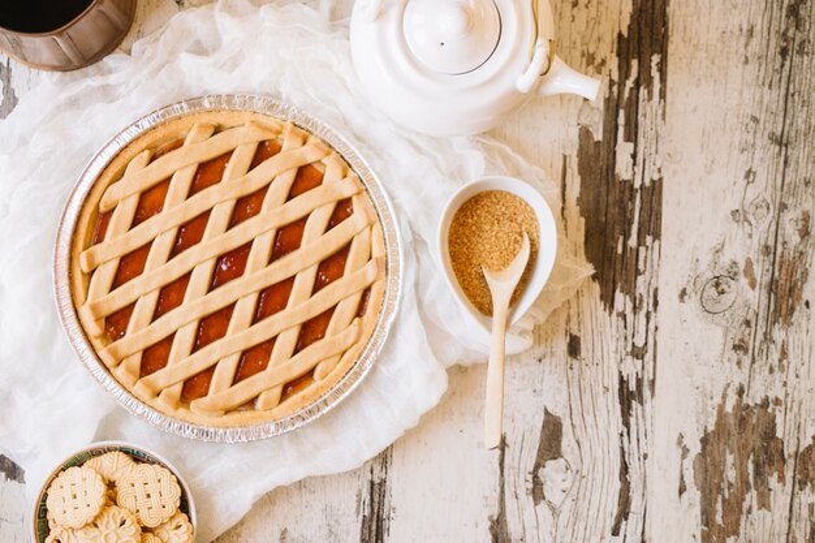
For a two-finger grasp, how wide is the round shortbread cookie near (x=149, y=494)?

It's about 4.2 cm across.

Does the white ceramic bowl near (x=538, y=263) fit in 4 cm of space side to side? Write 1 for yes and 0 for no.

0

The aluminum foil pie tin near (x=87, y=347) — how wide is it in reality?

Maybe 23.1 cm.

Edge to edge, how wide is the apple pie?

About 21.0 cm across.

